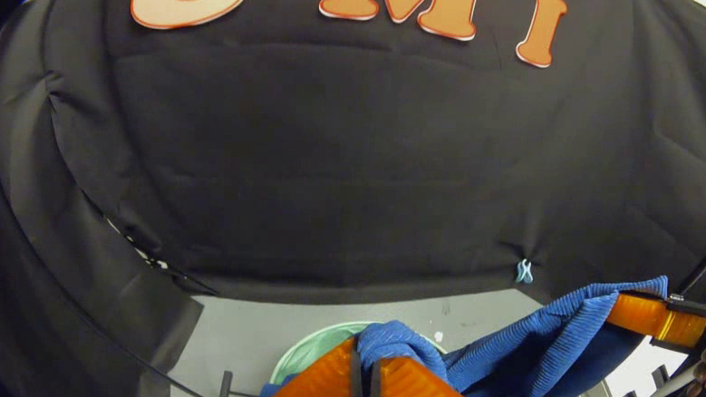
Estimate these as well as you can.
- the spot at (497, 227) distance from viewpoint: 952mm
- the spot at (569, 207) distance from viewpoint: 849mm
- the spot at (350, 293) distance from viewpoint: 1019mm
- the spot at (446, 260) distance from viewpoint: 1017mm
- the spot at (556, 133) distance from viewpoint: 693mm
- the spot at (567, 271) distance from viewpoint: 997mm
